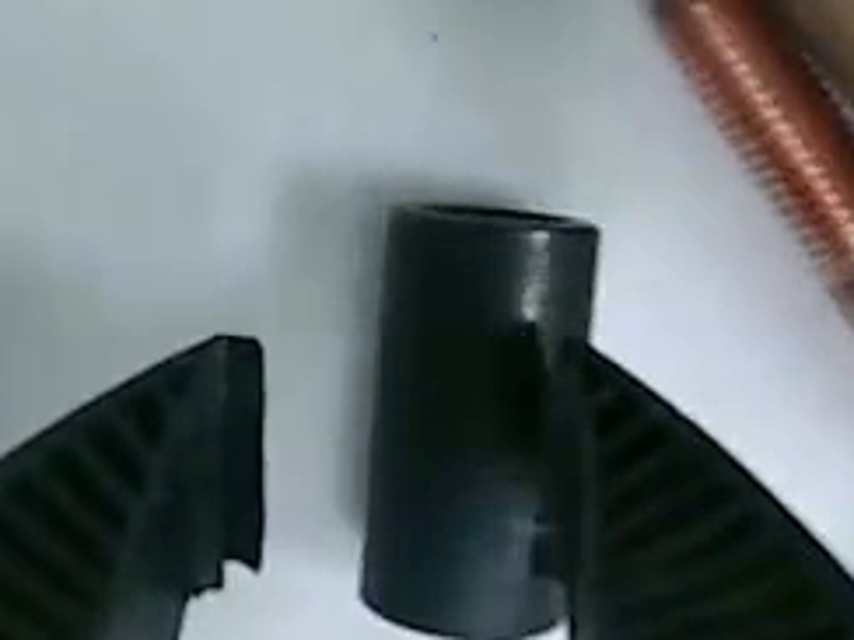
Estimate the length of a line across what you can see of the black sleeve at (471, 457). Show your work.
Physical span: about 3.5 cm
Endpoints: (455, 637), (494, 208)
Apparent span = sqrt((494 - 455)^2 + (637 - 208)^2) = 431 px
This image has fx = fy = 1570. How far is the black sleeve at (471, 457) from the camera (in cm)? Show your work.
Depth = focal length * physical span / apparent span = 1570 * 3.5 / 431 = 12.7 cm
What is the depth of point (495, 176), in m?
0.14
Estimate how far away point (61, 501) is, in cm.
11.0
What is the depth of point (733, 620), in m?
0.10
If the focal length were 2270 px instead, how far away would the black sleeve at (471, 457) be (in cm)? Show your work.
Depth = focal length * physical span / apparent span = 2270 * 3.5 / 431 = 18.4 cm
